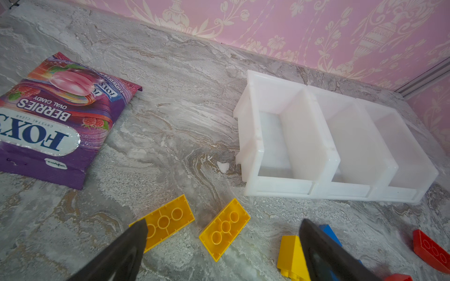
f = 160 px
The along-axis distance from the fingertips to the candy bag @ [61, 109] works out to 13.1 centimeters.
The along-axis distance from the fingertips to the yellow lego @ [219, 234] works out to 6.1 centimeters.
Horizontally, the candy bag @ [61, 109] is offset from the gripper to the left.
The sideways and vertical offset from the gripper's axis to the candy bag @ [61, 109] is 19.8 centimeters to the left and 2.9 centimeters up.
